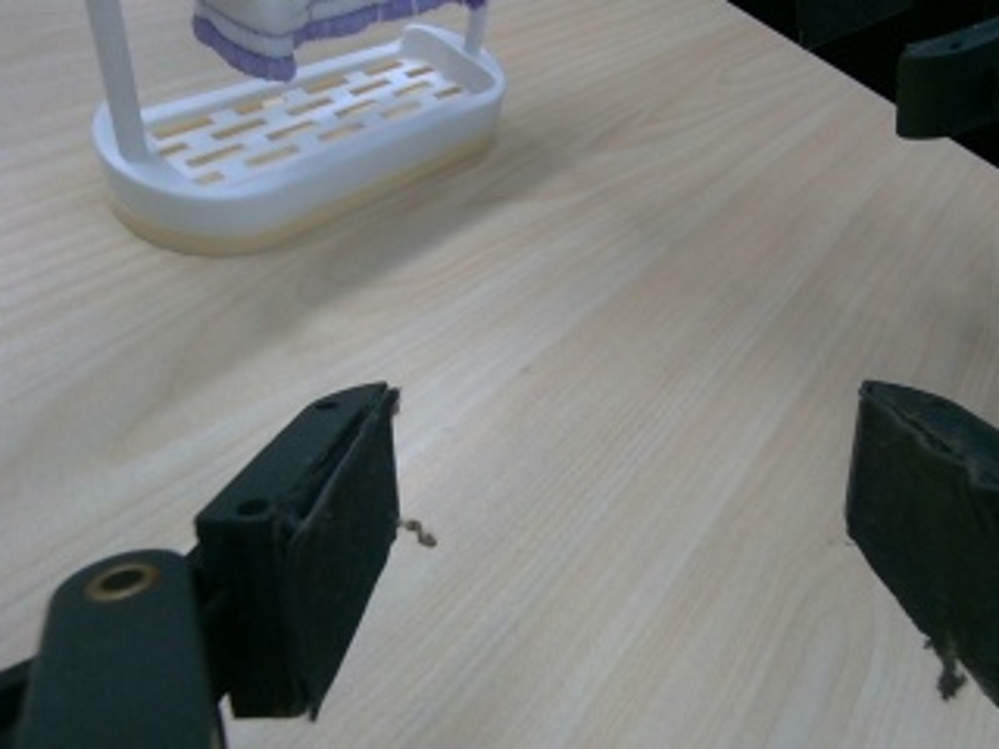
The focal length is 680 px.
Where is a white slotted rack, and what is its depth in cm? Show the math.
Position in the image: (298, 132)
Edges: (91, 127), (493, 130)
Span in pixels = √((493 − 91)² + (130 − 127)²) = 402 px
True span ≈ 14.6 cm
Distance from the camera = focal length × true span ÷ span in pixels = 680 × 14.6 ÷ 402 = 24.7 cm
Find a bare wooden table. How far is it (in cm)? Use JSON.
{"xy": [644, 294], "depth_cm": 27.5}
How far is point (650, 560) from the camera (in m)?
0.201
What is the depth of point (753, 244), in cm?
32.1
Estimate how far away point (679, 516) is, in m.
0.214
